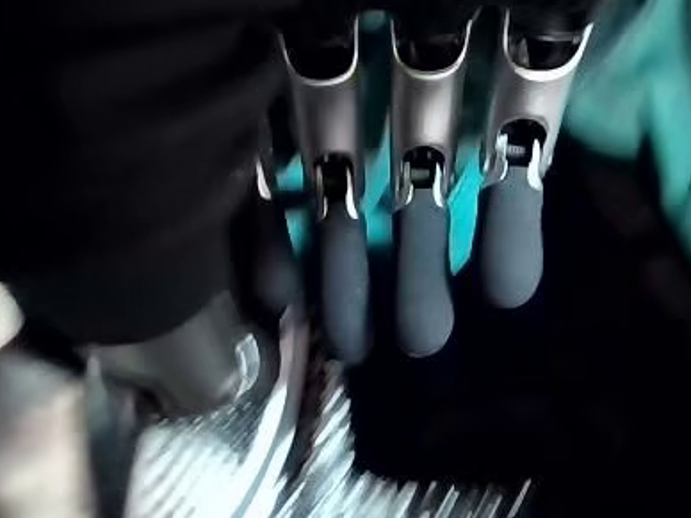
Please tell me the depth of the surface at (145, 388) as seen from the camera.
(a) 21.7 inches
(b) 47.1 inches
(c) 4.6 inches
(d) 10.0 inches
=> (c)
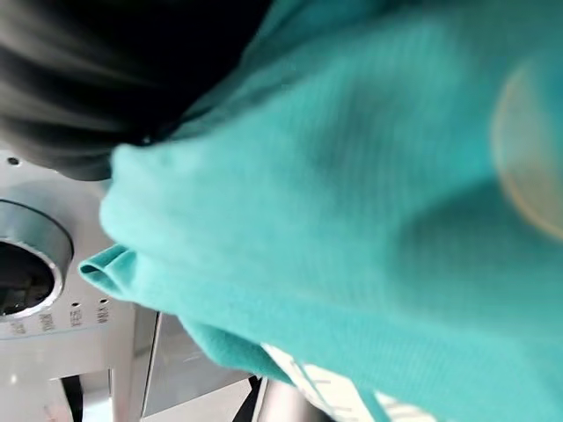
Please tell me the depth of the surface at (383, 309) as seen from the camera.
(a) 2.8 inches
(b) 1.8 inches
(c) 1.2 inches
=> (b)
